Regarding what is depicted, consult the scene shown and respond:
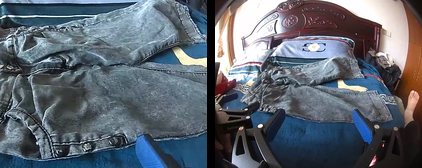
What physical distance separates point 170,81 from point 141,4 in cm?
27.0

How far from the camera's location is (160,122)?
0.245m

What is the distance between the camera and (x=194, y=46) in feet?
1.407

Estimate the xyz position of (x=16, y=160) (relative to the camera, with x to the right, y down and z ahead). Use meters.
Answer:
(-0.102, 0.097, 0.176)

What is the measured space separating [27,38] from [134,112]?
0.846 feet

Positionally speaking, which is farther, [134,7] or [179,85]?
[134,7]

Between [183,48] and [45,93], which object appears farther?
[183,48]

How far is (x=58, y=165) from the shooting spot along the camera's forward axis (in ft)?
0.595

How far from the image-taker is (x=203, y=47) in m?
0.430

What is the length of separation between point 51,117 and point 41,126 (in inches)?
0.72

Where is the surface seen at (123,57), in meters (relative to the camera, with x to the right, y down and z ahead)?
(0.042, -0.052, 0.339)

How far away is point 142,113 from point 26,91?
18.0 centimetres

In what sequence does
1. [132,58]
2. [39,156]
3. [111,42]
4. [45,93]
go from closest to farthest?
[39,156] → [45,93] → [132,58] → [111,42]

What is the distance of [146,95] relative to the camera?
0.961ft

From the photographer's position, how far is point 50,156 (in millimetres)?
178

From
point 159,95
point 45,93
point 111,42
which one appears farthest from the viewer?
point 111,42

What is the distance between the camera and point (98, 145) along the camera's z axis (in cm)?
18.8

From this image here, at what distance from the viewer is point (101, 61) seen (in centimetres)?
33.8

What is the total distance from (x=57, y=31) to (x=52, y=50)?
12.0 centimetres

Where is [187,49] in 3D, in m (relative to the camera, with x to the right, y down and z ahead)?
(0.233, -0.091, 0.418)

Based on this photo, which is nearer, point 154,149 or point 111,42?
point 154,149

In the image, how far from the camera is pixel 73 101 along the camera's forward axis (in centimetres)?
24.8

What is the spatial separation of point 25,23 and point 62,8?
116 mm
